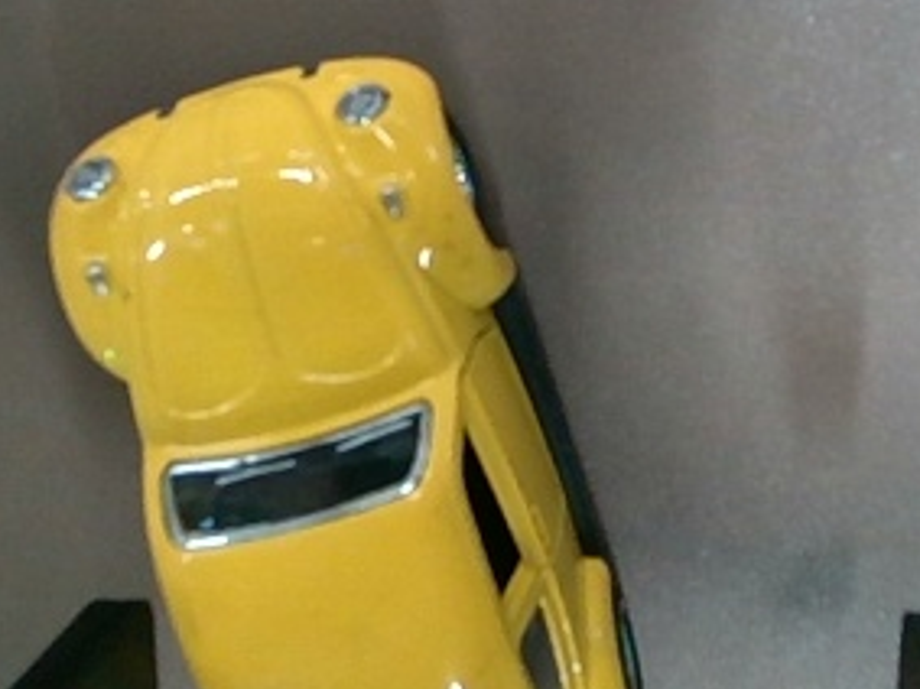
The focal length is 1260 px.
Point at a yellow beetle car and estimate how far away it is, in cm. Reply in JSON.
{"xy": [378, 534], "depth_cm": 13.3}
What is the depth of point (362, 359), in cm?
13.6
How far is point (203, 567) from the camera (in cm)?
13.4
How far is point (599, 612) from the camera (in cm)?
15.7
